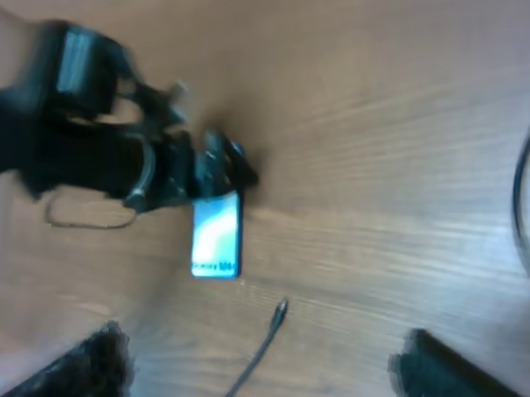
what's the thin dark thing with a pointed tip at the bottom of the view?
It looks like the end of a dark cable or cord.
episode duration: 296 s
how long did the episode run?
The episode ran for 296 s.
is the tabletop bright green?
No, it's brown.
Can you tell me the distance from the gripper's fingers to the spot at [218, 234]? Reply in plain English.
The gap from the gripper tips to the spot at [218, 234] is around 35.9 cm.
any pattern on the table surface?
It has a streaky wood-grain look with pale reflections.
